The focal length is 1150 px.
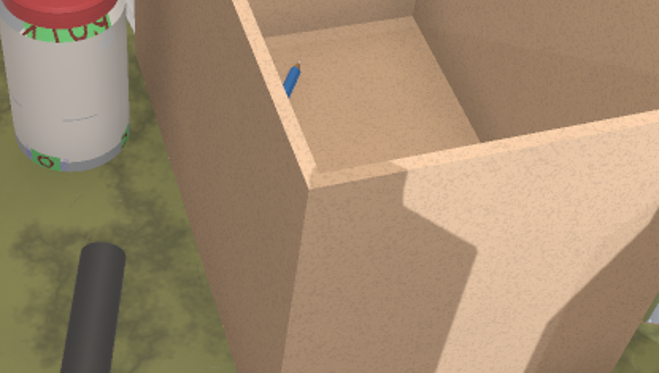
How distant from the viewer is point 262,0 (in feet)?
2.436

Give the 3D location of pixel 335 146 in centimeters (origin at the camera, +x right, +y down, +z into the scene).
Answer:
(0.4, -2.5, 71.4)

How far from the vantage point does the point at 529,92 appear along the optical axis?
65.4 centimetres

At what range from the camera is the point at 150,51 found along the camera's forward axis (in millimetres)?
692

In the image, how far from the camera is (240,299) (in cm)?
56.6

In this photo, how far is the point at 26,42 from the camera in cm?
60.0

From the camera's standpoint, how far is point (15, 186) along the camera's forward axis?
673mm

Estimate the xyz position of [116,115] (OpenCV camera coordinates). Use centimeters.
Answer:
(-12.3, -4.1, 66.4)

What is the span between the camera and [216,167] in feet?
1.845

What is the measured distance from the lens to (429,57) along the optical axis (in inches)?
30.50
